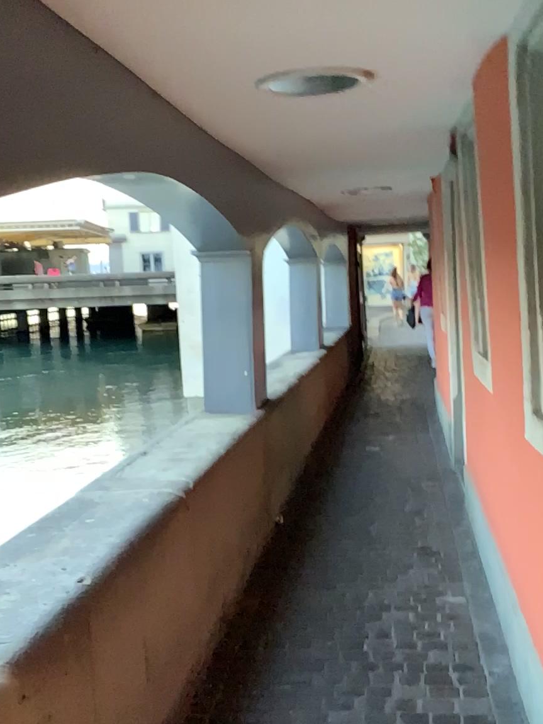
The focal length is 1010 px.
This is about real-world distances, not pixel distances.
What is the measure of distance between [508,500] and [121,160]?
1.74 m

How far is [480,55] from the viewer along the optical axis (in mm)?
3014

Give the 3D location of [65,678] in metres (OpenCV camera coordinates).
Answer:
(-0.46, 0.70, 2.23)

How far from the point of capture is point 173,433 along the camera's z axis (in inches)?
177

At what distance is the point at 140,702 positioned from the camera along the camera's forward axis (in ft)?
9.19

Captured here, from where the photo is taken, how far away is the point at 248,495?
4549 millimetres

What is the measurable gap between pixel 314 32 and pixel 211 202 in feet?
5.85

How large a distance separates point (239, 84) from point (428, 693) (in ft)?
6.81

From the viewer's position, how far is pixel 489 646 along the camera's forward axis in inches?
141

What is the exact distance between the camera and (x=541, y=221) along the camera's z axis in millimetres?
2850

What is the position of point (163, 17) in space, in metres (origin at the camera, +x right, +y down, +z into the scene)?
(-0.26, -0.83, 2.45)

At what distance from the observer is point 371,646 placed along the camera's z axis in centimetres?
368

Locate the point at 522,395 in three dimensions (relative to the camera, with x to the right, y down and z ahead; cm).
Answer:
(79, 11, 314)

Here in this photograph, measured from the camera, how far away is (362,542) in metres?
4.97

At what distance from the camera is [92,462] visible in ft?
13.0

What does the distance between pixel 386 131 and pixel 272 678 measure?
93.6 inches
